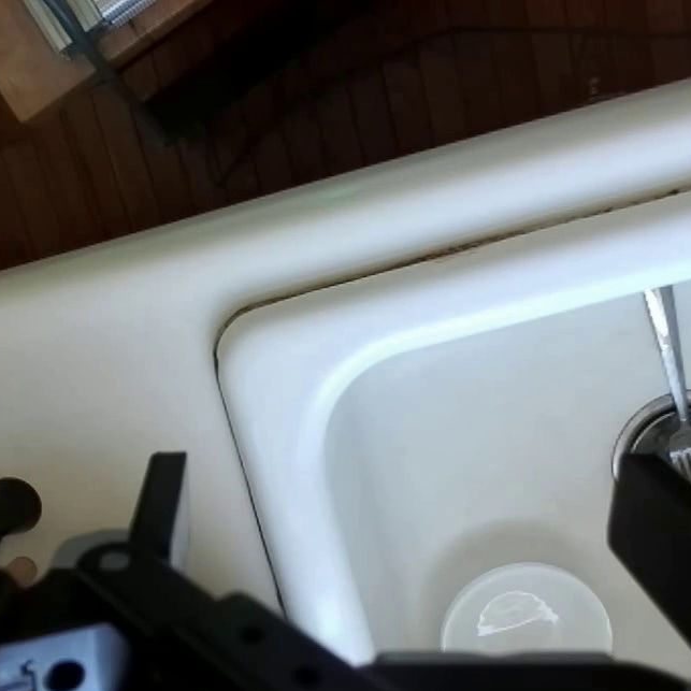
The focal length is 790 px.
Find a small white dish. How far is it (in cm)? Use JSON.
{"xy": [528, 610], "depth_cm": 66.0}
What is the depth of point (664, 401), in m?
0.632
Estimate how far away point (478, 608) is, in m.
0.656
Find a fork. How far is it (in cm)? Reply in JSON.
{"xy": [685, 442], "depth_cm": 64.4}
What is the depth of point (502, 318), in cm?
40.5
